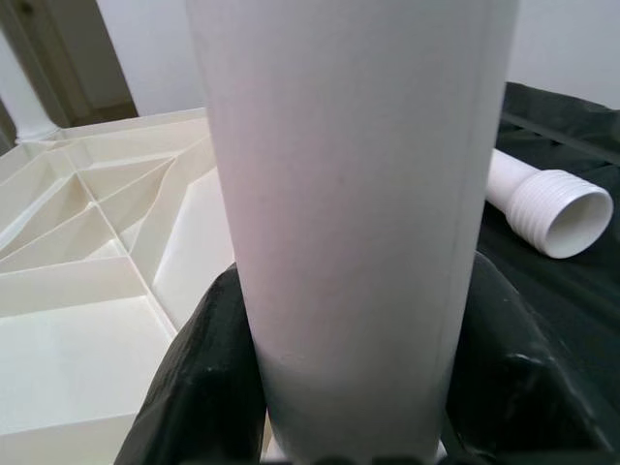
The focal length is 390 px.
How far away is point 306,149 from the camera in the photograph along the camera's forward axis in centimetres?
4.9

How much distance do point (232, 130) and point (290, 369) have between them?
3.6 centimetres

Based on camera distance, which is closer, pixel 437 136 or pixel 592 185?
pixel 437 136

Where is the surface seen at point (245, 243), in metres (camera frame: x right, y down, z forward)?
(-0.009, 0.002, 0.057)

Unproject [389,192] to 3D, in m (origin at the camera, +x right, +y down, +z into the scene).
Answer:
(0.010, -0.004, 0.050)

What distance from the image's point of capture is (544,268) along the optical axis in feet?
0.913

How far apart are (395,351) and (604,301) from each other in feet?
0.862

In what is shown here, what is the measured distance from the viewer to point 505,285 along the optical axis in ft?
0.219

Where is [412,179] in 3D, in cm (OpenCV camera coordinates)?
(1.3, -0.6, 4.9)

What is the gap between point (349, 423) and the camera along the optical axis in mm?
63

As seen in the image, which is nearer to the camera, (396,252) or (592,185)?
(396,252)

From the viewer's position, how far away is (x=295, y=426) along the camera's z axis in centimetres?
6.8

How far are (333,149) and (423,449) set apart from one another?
57mm

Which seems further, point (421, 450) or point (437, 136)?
point (421, 450)

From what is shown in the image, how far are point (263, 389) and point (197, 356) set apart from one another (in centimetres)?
1.7

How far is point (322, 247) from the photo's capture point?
0.170 feet

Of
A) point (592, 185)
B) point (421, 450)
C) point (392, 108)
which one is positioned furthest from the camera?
point (592, 185)

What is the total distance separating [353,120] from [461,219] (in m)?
0.021

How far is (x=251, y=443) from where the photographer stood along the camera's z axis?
0.064 metres

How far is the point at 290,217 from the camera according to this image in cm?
5.2

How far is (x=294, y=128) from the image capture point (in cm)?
4.8

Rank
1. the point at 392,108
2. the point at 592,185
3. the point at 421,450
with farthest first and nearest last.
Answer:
the point at 592,185 → the point at 421,450 → the point at 392,108
